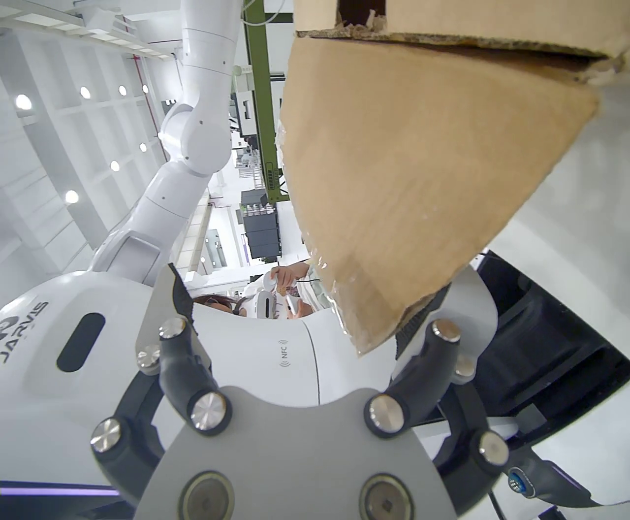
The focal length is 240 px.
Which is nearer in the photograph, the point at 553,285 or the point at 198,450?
the point at 198,450

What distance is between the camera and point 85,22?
10.879 feet

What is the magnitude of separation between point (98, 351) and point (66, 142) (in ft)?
16.89

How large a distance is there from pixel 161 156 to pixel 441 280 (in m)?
7.64

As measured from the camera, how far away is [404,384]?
62mm

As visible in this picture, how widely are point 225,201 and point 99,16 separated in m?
4.08

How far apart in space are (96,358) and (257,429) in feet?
0.90

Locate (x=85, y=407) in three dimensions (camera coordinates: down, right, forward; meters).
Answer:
(0.145, -0.203, 0.198)

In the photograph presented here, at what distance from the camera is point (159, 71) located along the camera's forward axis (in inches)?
216.40

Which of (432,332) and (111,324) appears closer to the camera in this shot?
(432,332)

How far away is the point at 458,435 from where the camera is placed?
0.215 feet

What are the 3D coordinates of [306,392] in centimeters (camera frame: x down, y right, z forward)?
(17.1, 0.0, 27.6)

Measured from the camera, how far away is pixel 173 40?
5.06 meters

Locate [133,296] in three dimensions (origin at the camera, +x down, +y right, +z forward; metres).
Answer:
(0.061, -0.228, 0.302)

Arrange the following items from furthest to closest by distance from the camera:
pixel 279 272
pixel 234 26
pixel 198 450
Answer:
1. pixel 279 272
2. pixel 234 26
3. pixel 198 450

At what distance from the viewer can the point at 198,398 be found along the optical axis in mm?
60

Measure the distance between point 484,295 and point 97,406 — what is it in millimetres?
312

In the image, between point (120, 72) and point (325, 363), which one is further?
point (120, 72)

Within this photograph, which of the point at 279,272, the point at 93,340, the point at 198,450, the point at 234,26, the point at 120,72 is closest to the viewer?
the point at 198,450

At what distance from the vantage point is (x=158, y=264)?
0.45 meters

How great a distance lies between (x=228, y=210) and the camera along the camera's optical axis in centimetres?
626.7

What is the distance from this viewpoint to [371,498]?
44mm

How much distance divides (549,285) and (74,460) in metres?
0.44
